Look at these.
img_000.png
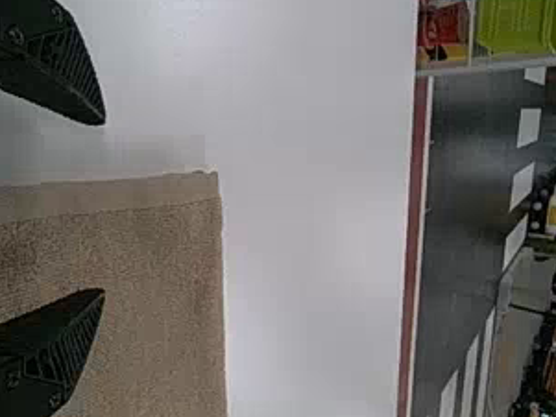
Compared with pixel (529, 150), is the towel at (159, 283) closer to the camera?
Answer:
yes
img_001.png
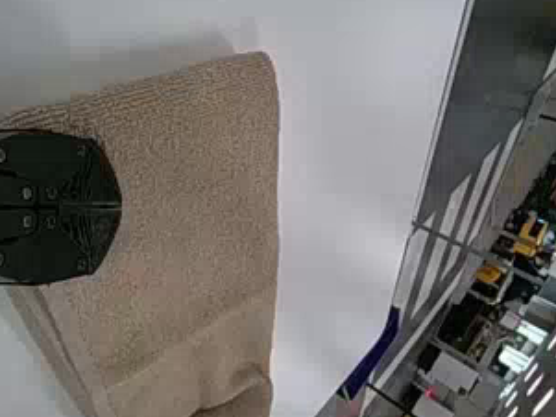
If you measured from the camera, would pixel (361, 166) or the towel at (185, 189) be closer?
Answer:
towel at (185, 189)
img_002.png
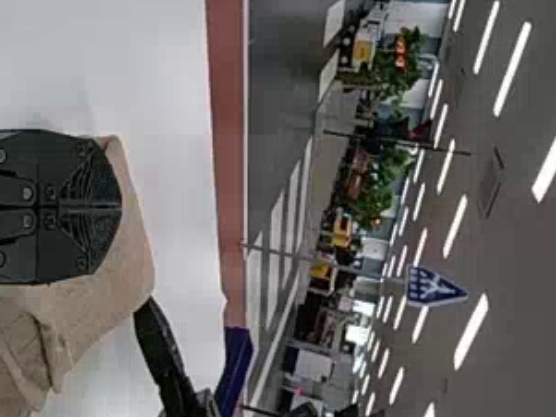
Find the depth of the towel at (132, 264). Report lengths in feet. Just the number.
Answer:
1.2
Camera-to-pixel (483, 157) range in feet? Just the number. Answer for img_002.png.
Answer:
19.6
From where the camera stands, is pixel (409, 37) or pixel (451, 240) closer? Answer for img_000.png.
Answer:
pixel (409, 37)
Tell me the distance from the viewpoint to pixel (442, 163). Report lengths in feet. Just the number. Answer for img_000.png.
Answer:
10.6
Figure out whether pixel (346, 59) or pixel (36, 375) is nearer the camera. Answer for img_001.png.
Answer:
pixel (36, 375)
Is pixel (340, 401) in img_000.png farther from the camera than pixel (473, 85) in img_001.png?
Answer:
no
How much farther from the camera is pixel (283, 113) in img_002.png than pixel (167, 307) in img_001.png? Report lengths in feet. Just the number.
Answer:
13.5
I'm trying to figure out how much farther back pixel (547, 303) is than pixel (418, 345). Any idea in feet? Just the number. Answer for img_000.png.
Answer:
15.6
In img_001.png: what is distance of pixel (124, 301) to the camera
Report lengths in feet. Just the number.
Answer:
0.8
